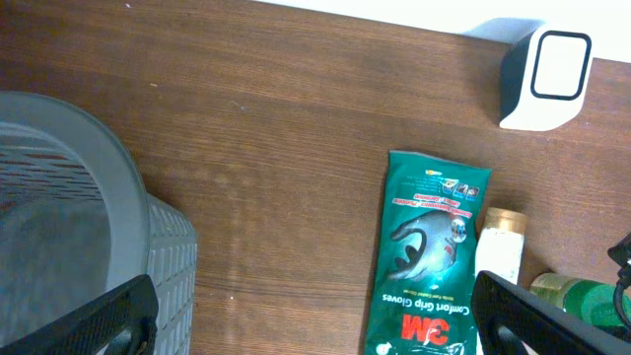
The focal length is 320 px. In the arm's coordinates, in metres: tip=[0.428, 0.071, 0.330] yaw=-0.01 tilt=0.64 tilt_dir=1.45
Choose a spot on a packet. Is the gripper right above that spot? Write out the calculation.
Packet: at (421, 323)
Where the gripper would land: (294, 248)
Gap right in the image ≈ 0.163 m
Gap up in the image ≈ -0.091 m
Image right, in the arm's axes = (cos(yaw), sin(yaw)) = (cos(-0.01), sin(-0.01)) = (1.000, -0.010)
Image up, in the arm's axes = (-sin(yaw), cos(yaw)) = (0.010, 1.000)
Move = gap right * image right + gap up * image up = 0.163 * (1.000, -0.010) + (-0.091) * (0.010, 1.000) = (0.162, -0.093) m
Target = tip + move = (0.428, 0.071) + (0.162, -0.093) = (0.590, -0.022) m
Length of the move = sqrt(0.162^2 + (-0.093)^2) = 0.187 m
Lined up (within 0.02 m)? 0.187 >= 0.02, so no
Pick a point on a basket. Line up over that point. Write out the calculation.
Basket: at (91, 233)
Where the gripper would land: (294, 248)
Gap right in the image ≈ -0.254 m
Gap up in the image ≈ 0.017 m
Image right, in the arm's axes = (cos(yaw), sin(yaw)) = (cos(-0.01), sin(-0.01)) = (1.000, -0.010)
Image up, in the arm's axes = (-sin(yaw), cos(yaw)) = (0.010, 1.000)
Move = gap right * image right + gap up * image up = -0.254 * (1.000, -0.010) + 0.017 * (0.010, 1.000) = (-0.254, 0.020) m
Target = tip + move = (0.428, 0.071) + (-0.254, 0.020) = (0.174, 0.091) m
Length of the move = sqrt((-0.254)^2 + 0.020^2) = 0.255 m
Lined up already (within 0.02 m)? 0.255 >= 0.02, so no
